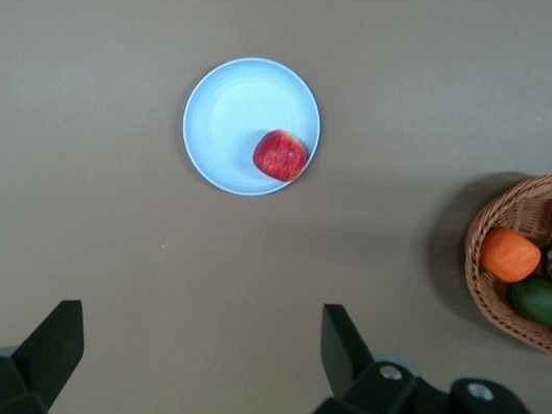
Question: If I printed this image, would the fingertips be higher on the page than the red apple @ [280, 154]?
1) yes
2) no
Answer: 2

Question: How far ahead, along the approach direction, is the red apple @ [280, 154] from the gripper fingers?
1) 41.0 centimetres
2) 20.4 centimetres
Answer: 1

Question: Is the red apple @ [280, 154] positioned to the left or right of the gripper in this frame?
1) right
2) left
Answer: 1

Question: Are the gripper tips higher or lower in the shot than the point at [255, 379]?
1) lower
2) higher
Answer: 2

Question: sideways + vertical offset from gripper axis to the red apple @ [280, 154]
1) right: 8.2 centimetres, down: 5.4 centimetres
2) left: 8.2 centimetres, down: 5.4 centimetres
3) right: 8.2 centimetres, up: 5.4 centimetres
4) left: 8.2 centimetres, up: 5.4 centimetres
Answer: 3

